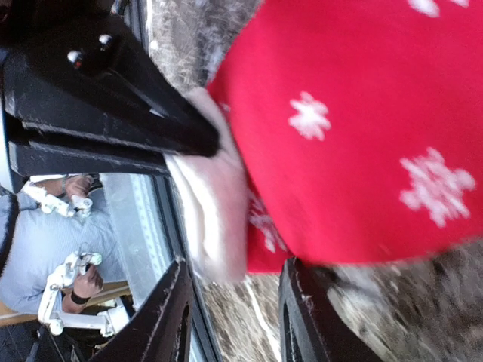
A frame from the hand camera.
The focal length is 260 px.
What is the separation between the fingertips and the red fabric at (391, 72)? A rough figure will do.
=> roughly 7 centimetres
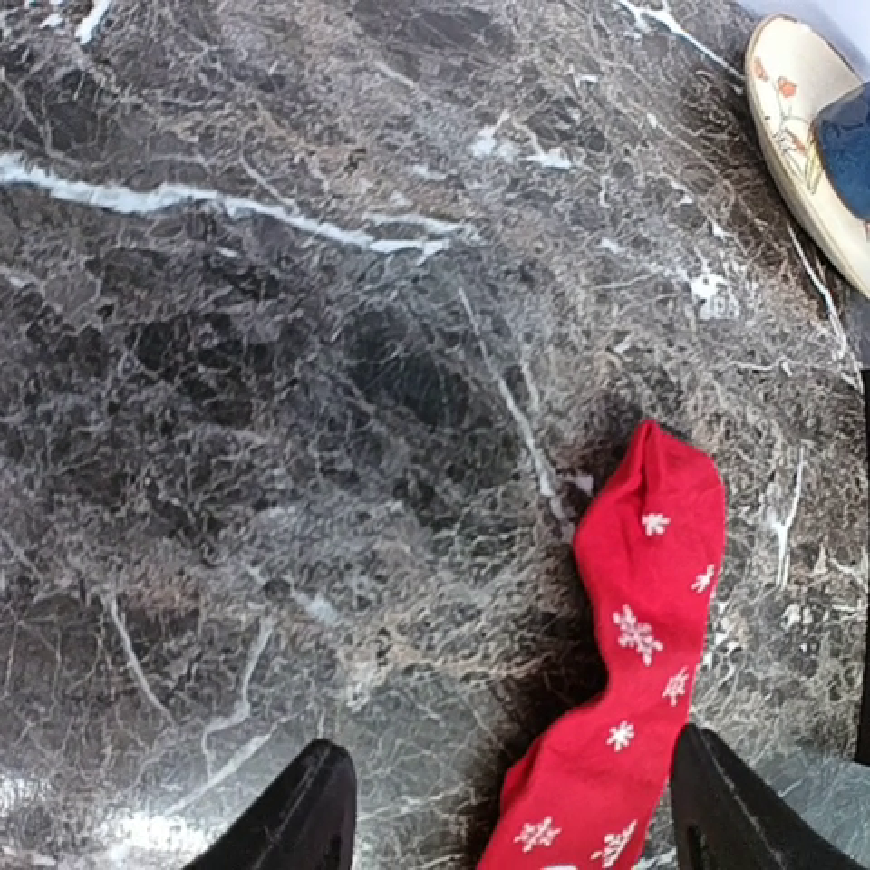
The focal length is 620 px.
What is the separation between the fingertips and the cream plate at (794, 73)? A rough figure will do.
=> roughly 41 centimetres
